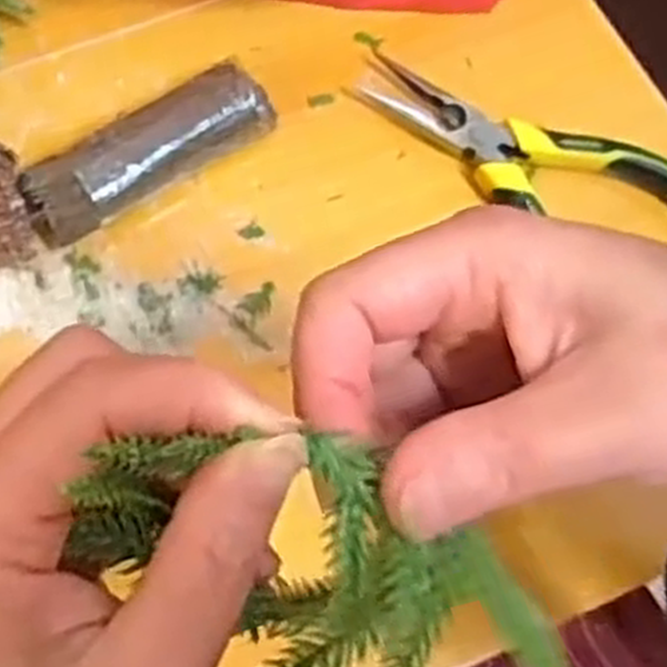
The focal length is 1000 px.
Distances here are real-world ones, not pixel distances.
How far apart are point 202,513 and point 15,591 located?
0.036 metres

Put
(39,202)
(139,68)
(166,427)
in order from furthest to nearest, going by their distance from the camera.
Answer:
(139,68), (39,202), (166,427)

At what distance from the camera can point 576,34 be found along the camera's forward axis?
48.3 cm

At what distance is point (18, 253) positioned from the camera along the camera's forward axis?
39.7 cm

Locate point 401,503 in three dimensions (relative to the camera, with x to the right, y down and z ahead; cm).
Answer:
(1.1, 2.9, 19.4)

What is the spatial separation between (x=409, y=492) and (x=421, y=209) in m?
0.267

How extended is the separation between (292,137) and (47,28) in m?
0.126

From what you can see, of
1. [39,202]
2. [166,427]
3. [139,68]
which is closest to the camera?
[166,427]

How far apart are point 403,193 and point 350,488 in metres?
0.266

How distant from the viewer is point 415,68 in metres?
0.470

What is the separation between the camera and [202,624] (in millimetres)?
192

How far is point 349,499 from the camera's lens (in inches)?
7.88

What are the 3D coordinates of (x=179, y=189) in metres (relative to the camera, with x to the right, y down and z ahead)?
(-0.067, -0.063, 0.434)

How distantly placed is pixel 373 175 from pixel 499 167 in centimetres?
5.3

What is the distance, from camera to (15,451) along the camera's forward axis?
178mm

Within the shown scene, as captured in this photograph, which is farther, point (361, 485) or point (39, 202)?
point (39, 202)

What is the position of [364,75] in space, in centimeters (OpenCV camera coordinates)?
(1.5, -11.9, 46.0)

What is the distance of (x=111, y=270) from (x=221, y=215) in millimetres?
54

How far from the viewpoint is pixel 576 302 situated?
0.713 feet

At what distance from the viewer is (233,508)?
0.191 meters

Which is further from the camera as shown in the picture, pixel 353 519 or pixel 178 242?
pixel 178 242

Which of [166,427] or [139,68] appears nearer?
[166,427]

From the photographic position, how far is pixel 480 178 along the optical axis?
44.6cm
